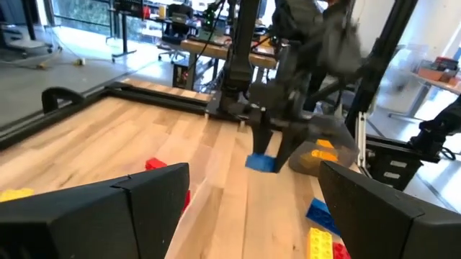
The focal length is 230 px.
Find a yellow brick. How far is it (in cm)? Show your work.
Position in the image: (319, 237)
Endpoints: (307, 243), (331, 243)
Apparent span = 331 - 307 = 24 px
Actual span: about 3.5 cm
Distance from the camera = focal length * actual span / apparent span = 230 * 3.5 / 24 = 33.5 cm
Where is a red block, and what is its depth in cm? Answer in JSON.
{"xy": [155, 162], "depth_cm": 41.5}
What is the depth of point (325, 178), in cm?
10.1
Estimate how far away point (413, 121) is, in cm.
363.5
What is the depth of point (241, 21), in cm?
57.5
